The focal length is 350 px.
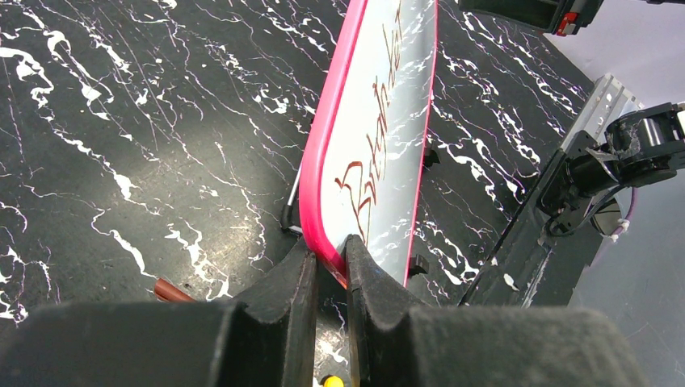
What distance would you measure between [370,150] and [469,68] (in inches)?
18.72

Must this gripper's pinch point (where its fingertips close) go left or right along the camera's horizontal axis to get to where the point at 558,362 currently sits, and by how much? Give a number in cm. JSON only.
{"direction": "right", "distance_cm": 2.2}

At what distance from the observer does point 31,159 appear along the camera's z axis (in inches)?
12.63

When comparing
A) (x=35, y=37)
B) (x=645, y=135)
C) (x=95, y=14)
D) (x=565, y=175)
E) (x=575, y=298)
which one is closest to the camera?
(x=35, y=37)

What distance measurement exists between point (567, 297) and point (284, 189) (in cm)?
39.9

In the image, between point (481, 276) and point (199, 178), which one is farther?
point (481, 276)

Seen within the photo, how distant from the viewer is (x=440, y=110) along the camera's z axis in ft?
1.659

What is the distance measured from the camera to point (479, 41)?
590 millimetres

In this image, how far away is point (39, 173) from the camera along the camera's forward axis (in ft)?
1.044

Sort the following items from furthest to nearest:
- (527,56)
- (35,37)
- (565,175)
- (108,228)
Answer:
(527,56), (565,175), (35,37), (108,228)

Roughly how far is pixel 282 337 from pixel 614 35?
83.2cm

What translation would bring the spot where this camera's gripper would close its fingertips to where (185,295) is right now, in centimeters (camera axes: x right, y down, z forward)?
(-13.3, 7.1, 16.3)

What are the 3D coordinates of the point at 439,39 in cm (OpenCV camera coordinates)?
(16.6, -25.4, 55.9)

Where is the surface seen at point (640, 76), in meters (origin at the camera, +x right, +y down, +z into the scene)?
(0.583, -0.232, 0.661)

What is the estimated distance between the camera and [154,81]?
38.4 cm

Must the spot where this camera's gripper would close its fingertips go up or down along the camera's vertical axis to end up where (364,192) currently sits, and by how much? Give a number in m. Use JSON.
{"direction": "up", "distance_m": 0.020}

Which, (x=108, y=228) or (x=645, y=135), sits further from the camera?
(x=645, y=135)

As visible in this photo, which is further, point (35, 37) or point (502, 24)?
point (502, 24)

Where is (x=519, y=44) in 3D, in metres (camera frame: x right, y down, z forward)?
(0.332, -0.276, 0.625)

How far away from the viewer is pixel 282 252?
1.197 ft

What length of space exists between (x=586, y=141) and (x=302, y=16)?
502mm

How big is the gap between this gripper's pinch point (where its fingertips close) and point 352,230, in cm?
1.1

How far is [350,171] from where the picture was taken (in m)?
0.137

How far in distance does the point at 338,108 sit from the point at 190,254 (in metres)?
0.277

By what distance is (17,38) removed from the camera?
1.163 ft

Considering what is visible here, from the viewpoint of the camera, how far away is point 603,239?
20.48 inches

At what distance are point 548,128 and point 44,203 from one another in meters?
0.678
